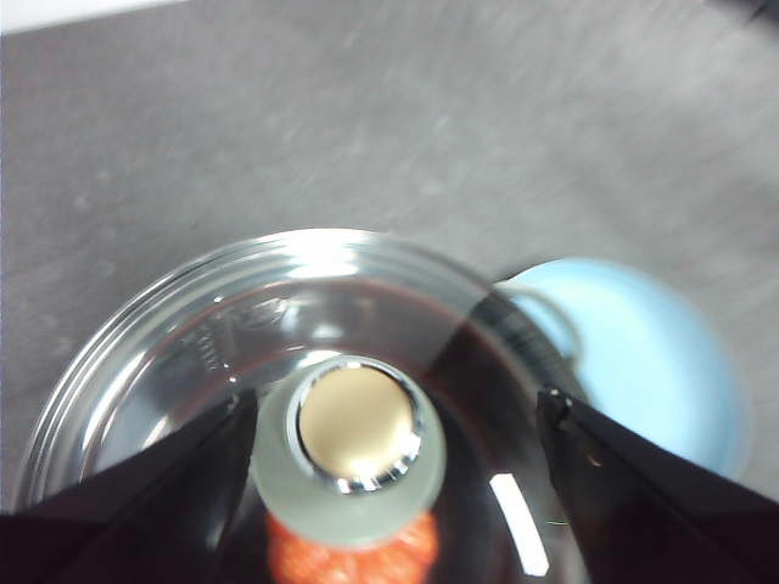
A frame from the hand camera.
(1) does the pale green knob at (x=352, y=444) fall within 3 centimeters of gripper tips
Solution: no
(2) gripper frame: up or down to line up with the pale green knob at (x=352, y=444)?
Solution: Move the gripper down.
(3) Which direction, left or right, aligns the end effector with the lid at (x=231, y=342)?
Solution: The lid at (x=231, y=342)? left.
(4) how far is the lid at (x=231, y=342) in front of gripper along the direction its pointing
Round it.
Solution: I'd say 13 centimeters.
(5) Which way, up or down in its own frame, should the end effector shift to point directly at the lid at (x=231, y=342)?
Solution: Shift down.
